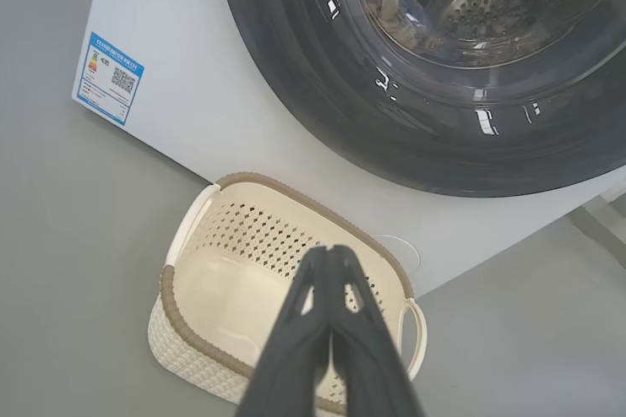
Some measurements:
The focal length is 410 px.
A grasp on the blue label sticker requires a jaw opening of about sixty-six millimetres.
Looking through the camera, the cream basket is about five hundred one millimetres away.
